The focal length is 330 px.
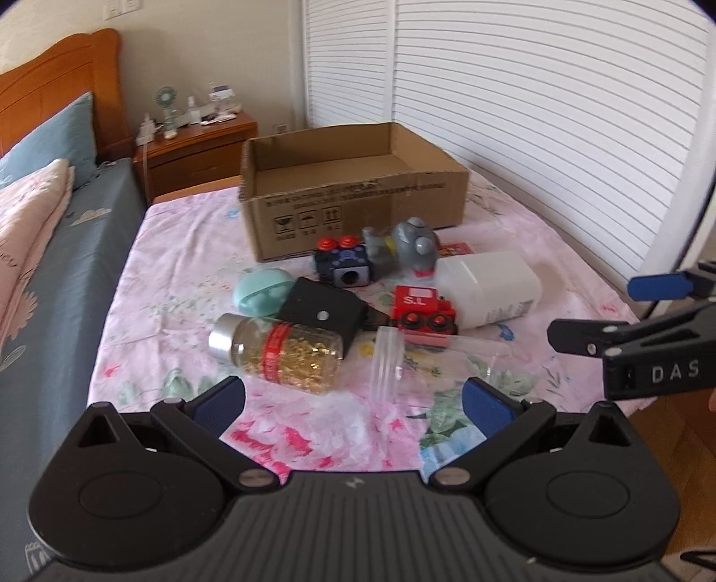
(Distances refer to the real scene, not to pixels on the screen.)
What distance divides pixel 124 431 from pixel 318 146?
0.518 meters

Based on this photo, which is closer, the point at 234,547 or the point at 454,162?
the point at 234,547

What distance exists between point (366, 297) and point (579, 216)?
43.4 cm

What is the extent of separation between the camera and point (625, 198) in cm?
37.2

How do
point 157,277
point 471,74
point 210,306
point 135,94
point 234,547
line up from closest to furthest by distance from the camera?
point 234,547 < point 210,306 < point 157,277 < point 471,74 < point 135,94

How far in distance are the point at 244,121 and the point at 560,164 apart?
1055 millimetres

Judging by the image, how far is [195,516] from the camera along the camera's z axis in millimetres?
45

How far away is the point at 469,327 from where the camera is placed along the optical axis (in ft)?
0.904

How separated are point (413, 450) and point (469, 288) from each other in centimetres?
13.1

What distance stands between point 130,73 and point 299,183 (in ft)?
4.114

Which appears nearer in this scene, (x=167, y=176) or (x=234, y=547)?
(x=234, y=547)

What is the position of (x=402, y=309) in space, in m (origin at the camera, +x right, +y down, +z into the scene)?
(0.038, 0.007, 0.257)

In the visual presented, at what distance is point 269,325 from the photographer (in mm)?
224

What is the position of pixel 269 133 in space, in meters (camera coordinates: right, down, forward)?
(-0.417, -0.824, 1.462)

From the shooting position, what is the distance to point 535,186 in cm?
53.2

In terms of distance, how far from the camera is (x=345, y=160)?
0.521m

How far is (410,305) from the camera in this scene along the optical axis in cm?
25.9

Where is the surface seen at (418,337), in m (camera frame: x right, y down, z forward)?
(0.047, 0.027, 0.242)

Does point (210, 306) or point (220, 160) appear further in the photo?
point (220, 160)

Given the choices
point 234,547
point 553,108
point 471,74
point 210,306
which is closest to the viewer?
point 234,547

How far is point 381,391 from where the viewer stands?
20.0cm

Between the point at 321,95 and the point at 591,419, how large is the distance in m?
1.519

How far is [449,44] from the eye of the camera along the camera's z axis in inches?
21.46
